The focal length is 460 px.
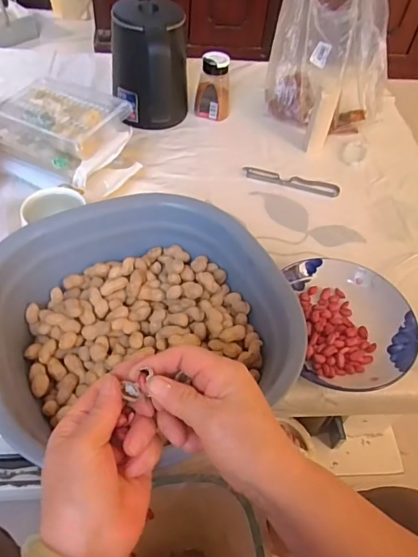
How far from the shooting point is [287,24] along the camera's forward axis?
0.816 metres

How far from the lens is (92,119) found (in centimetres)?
63.9

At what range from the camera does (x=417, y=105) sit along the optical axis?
1833 mm

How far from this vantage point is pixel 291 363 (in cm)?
43.8

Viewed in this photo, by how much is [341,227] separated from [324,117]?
0.217 meters

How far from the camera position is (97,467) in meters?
0.283

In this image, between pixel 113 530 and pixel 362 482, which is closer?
pixel 113 530

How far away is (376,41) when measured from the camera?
81.9cm

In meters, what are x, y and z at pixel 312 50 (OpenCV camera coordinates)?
(0.186, -0.410, 0.844)

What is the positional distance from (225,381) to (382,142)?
70.3cm

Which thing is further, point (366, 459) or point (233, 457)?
point (366, 459)

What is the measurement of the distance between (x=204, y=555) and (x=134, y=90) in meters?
0.828

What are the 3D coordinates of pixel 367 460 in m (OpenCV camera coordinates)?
(0.306, 0.351, 0.866)

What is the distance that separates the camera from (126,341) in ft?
1.651

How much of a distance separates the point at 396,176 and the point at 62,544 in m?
0.755

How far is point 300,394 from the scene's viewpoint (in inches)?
20.40

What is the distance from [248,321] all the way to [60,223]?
0.236 metres

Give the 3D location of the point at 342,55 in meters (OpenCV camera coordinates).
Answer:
(0.233, -0.387, 0.815)

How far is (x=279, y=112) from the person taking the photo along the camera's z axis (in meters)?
0.861

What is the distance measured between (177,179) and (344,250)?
0.286m

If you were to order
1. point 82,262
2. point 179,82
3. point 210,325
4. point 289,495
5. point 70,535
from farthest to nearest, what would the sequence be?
point 179,82 > point 82,262 > point 210,325 > point 289,495 > point 70,535

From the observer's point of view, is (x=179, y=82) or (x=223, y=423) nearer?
(x=223, y=423)

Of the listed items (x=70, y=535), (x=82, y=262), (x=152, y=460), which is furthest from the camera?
(x=82, y=262)
